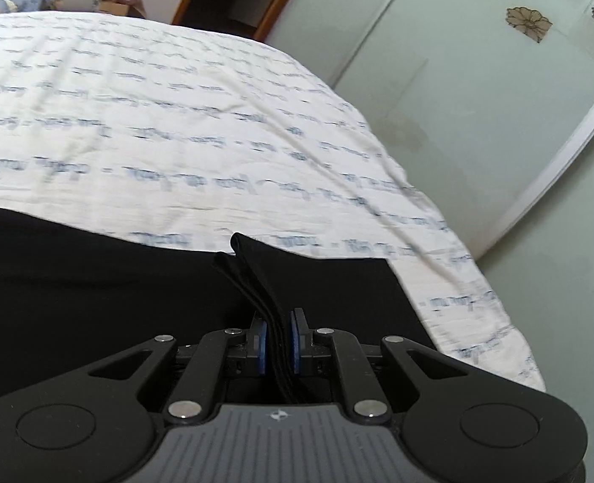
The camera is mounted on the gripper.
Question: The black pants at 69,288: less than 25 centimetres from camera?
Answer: yes

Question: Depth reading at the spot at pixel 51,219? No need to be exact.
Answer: That's 16 centimetres.

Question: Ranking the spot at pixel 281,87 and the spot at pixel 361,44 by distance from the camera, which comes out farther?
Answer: That's the spot at pixel 361,44.

